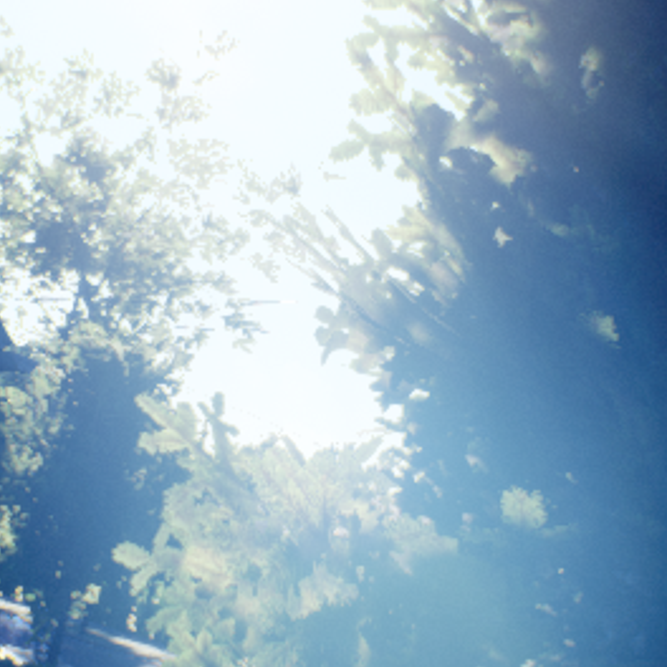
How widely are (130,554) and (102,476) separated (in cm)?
959

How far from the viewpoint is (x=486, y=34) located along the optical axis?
22.2ft

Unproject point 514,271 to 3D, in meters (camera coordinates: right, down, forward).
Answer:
(1.08, -0.37, 4.90)

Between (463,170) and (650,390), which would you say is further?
(463,170)

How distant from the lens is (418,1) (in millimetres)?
5956

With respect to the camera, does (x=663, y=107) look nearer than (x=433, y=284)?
Yes

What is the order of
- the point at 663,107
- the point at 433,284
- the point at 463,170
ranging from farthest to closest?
1. the point at 463,170
2. the point at 433,284
3. the point at 663,107

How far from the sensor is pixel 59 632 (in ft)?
43.4

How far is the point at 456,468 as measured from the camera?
5508mm

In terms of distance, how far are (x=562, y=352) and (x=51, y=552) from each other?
38.8 ft

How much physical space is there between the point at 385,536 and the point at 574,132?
2.74 metres

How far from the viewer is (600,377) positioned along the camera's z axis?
321 centimetres

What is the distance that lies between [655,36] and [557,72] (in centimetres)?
152

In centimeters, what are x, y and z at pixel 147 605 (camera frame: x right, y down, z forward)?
(-650, 949, 2790)

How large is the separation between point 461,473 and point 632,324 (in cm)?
169

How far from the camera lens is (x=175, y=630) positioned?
567cm

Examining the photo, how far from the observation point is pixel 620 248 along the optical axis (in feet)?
14.1

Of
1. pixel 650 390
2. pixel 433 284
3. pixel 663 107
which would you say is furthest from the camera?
pixel 433 284

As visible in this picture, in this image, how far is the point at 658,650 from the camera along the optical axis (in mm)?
4422

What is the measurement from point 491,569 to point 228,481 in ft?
4.81

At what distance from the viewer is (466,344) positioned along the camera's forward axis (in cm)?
494

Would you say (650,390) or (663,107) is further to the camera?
(650,390)

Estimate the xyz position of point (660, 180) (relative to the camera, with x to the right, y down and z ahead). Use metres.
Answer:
(1.94, -0.90, 4.88)
